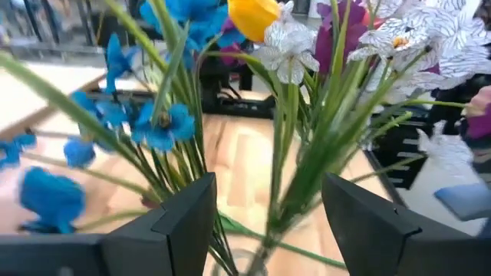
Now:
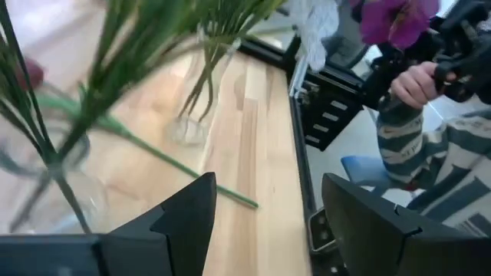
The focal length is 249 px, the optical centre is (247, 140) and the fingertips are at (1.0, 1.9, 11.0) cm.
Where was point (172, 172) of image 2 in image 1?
[299, 259]
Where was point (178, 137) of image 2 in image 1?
[292, 227]
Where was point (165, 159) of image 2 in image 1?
[288, 249]
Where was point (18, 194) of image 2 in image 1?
out of view
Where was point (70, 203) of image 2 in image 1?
out of view
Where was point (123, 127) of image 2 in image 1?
[243, 226]
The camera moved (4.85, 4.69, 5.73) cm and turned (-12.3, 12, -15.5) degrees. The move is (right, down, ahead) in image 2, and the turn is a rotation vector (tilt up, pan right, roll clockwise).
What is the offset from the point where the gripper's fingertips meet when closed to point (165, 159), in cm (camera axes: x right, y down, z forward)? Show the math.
Match in image 1: (288, 249)
Lens distortion: small
Corrected for the turn = (288, 249) rotated by (12.3, -12, 15.5) degrees = (213, 190)
Disparity in x = 213 - 165 = 48 px
Pixels from centre = 213 - 247 = -34 px
Depth = (focal length * move right - pixels from centre * move ahead) / disparity = (249 * 4.85 - (-34) * 5.73) / 48 = (1207.65 - (-194.82)) / 48 = 1402.47 / 48 = 29.2 cm
Right of the camera = (x - centre x) * depth / focal length = (165 - 247) * 29.2 / 249 = -9.6 cm
Down from the camera = (y - centre y) * depth / focal length = (159 - 140) * 29.2 / 249 = 2.2 cm
Offset = (right, down, depth) - fingertips = (-9.6, 2.2, 29.2) - (1.0, 1.9, 11.0) = (-10.6, 0.3, 18.2) cm
Is that point where the fingertips would close? no
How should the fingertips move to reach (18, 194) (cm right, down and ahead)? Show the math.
Match in image 1: out of view, so can't triangulate
Estimated depth ~ 21.9 cm
Right of the camera ~ -20.4 cm
Down from the camera ~ 4.8 cm
Offset = (right, down, depth) - fingertips = (-20.4, 4.8, 21.9) - (1.0, 1.9, 11.0) = (-21.4, 2.9, 10.9) cm
Is that point where the fingertips would close? no
